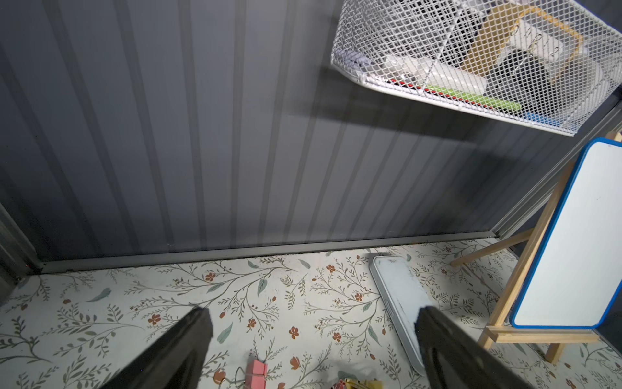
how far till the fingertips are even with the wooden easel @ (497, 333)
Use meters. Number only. 0.15
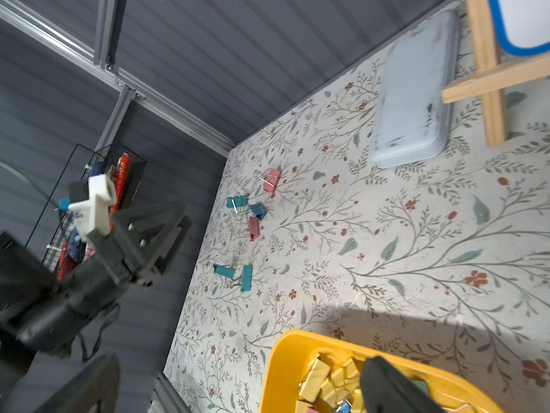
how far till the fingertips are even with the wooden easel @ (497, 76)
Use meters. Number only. 0.18
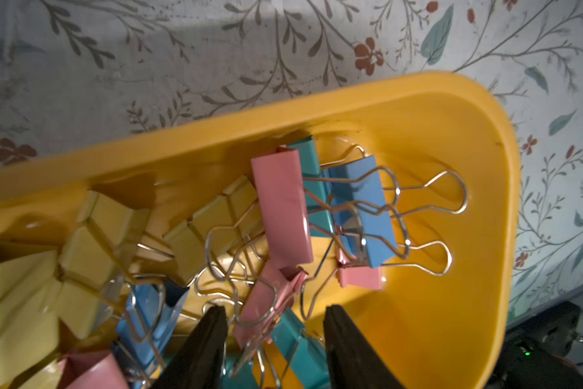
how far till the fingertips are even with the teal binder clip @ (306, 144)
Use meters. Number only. 0.04
